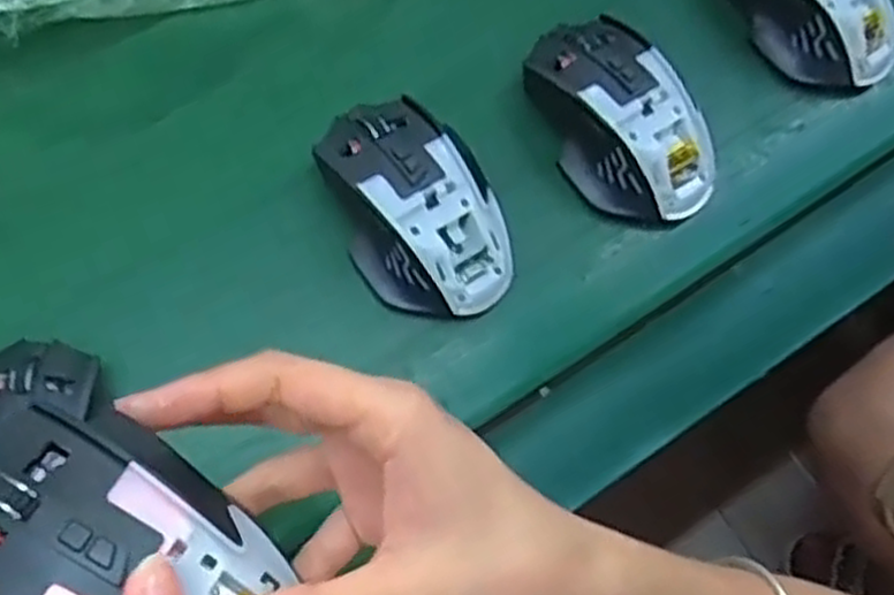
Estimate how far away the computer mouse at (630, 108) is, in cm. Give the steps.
Endpoints: (563, 23), (678, 222)
Physical size ≈ 11.6 cm
Size in the image = √((678 - 563)² + (222 - 23)²) = 230 px
Focal length ≈ 870 px
Depth = focal length × physical size / size in the image = 870 × 11.6 / 230 = 43.9 cm
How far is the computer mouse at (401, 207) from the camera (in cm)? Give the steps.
Endpoints: (381, 102), (460, 318)
Physical size ≈ 11.0 cm
Size in the image = √((460 - 381)² + (318 - 102)²) = 230 px
Depth = focal length × physical size / size in the image = 870 × 11.0 / 230 = 41.6 cm
